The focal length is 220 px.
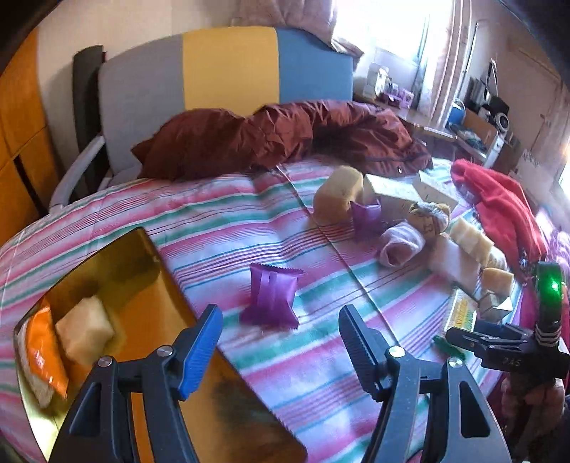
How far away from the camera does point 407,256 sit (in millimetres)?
238

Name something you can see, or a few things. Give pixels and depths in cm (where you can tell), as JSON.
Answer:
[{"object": "gold tray", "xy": [149, 306], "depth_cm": 21.0}, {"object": "yellow sponge", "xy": [85, 329]}, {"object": "purple snack packet", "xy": [271, 294], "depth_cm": 20.0}, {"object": "orange packet", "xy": [44, 342]}, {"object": "dark red quilt", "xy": [285, 135], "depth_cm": 32.9}]

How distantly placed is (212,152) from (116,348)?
0.980ft

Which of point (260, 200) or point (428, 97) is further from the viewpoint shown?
point (428, 97)

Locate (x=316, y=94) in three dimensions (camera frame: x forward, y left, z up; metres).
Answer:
(0.781, -0.160, 0.678)

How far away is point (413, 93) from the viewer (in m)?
1.086

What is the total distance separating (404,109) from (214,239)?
1.433 meters

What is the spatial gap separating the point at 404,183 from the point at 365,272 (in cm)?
18.7

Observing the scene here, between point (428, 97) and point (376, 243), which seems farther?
point (428, 97)

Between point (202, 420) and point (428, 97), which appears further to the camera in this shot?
point (428, 97)

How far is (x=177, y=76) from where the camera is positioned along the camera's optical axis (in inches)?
22.33

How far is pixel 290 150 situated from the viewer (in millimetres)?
359

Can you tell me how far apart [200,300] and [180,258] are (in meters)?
0.064

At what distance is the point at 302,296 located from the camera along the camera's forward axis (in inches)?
9.27

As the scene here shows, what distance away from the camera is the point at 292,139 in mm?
348

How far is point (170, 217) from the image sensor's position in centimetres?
29.0

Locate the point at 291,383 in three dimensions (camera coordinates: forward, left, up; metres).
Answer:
(0.173, -0.010, -0.123)

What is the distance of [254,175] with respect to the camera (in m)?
0.372
